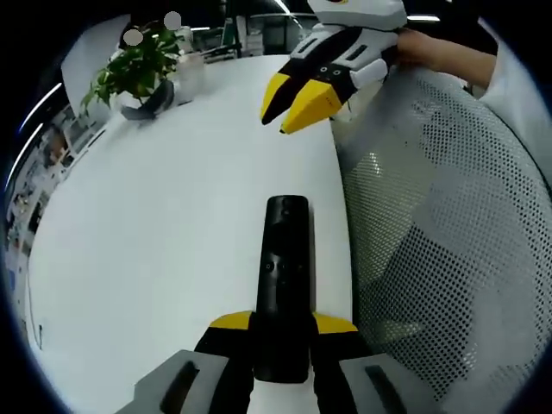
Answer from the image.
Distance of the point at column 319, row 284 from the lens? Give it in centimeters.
about 13.7 cm

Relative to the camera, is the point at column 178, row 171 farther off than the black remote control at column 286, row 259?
yep

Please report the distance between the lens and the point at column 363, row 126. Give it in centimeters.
about 19.6 cm

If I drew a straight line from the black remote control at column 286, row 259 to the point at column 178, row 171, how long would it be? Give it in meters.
about 0.197 m

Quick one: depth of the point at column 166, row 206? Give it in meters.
about 0.179 m

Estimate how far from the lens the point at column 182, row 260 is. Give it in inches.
about 5.7 in

